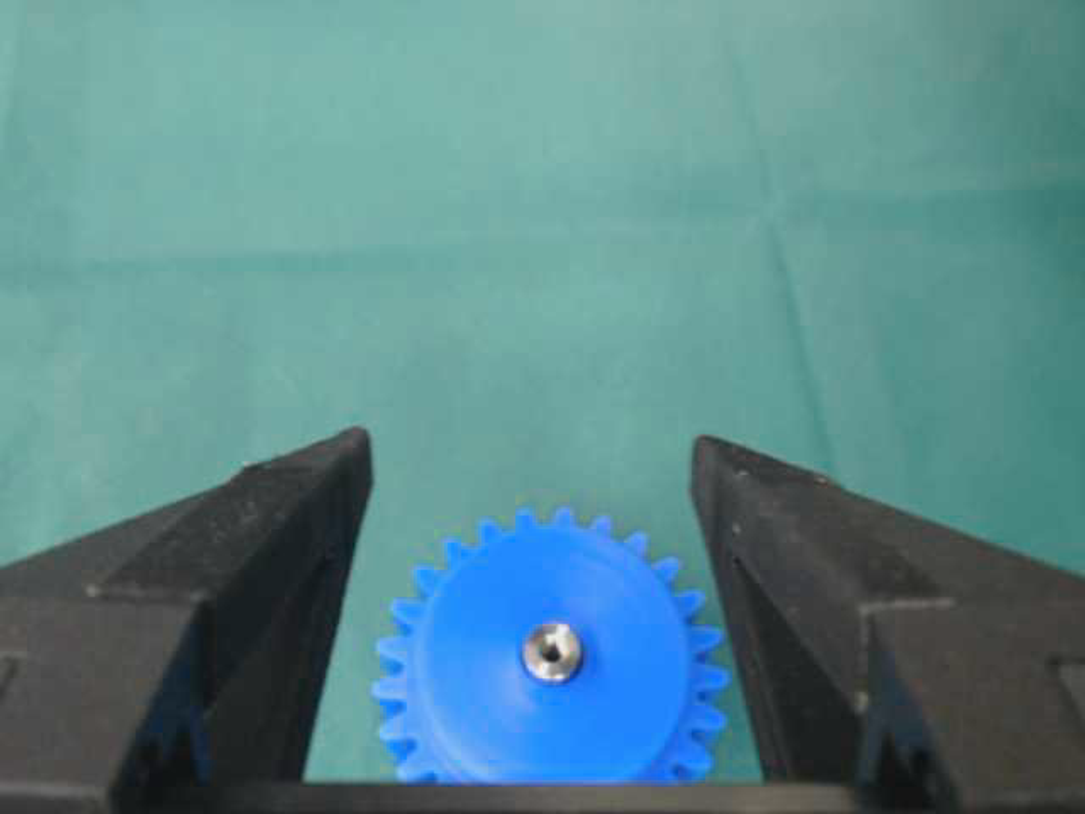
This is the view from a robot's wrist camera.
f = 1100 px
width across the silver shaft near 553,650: 1.2 centimetres.
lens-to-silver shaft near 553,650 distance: 23.2 centimetres.
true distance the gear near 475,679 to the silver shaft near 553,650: 1.7 centimetres.
